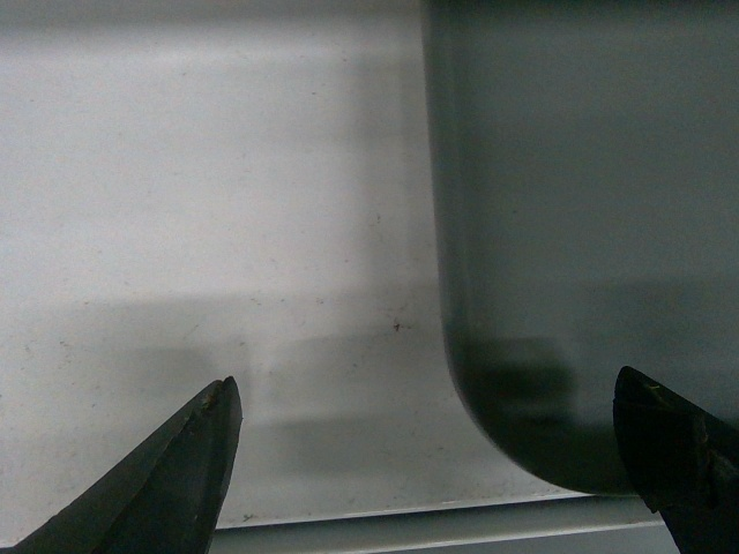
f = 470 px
Q1. From where this photo was taken, how far away is the tray at (577,208)? Round it. Answer in a sentence.
A1. The tray at (577,208) has a depth from the camera of 12 cm.

Q2. What's the z-distance of pixel (502,381) from the camera? Round it. Answer in a sentence.
A2. In this image, the depth of pixel (502,381) is roughly 11 cm.

Q3. From the viewpoint of this shot, is pixel (49,267) under 20 cm away?
A3. Yes.

Q4. pixel (191,531) vs pixel (271,172), which is further away
Answer in a sentence.
A4. Between pixel (191,531) and pixel (271,172), the greater distance from the camera belongs to pixel (271,172).

Q5. Pixel (528,478) or pixel (305,46): which one is farther away from the camera? Answer in a sentence.
A5. Between pixel (528,478) and pixel (305,46), the one lying at greater depth is pixel (305,46).

Q6. Tell me the distance from the viewpoint to pixel (179,149). Round it. Answer in a sentence.
A6. The distance from the camera to pixel (179,149) comes out to 13 cm.

